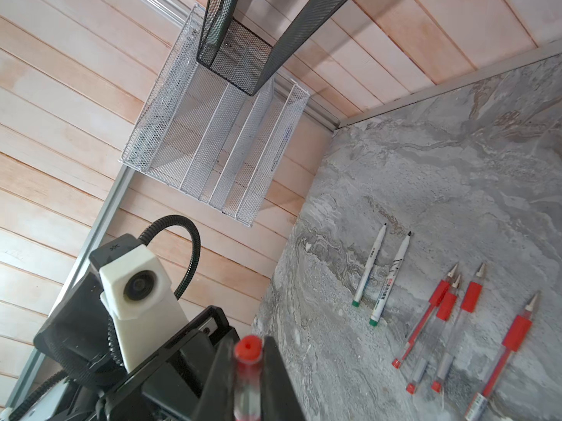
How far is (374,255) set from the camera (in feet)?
1.41

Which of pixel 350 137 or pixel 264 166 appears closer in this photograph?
pixel 264 166

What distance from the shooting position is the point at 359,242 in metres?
0.48

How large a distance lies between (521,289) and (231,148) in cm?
53.8

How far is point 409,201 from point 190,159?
1.541 ft

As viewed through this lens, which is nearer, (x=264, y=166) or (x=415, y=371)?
(x=415, y=371)

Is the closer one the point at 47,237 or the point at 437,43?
the point at 437,43

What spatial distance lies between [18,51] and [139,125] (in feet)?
1.10

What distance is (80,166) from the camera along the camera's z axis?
535mm

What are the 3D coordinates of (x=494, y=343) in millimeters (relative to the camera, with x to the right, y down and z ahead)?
(200, 118, 280)

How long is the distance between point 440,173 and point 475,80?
15.8 cm

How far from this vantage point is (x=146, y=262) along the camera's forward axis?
0.499 ft

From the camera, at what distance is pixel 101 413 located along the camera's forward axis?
0.15m

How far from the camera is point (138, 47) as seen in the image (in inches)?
22.03

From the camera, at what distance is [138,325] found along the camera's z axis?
161 mm

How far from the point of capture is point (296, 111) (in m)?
0.62

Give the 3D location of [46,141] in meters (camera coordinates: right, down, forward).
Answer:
(-0.524, -0.146, 0.504)

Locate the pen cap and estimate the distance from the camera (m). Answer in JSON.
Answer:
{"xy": [248, 348], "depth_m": 0.084}
